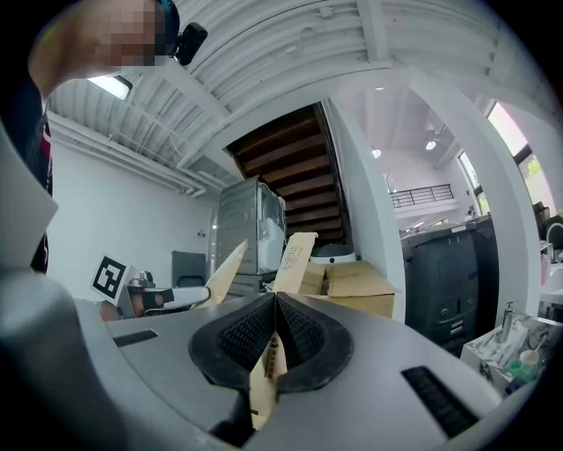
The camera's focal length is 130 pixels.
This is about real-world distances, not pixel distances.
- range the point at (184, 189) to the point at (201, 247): 1.13 metres
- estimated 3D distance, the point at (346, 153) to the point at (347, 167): 0.16 metres
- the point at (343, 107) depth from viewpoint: 0.83 metres
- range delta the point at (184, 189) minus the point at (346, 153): 0.90 metres
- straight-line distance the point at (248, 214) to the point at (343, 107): 1.20 metres
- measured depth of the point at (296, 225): 2.39 metres
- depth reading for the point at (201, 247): 2.32 metres
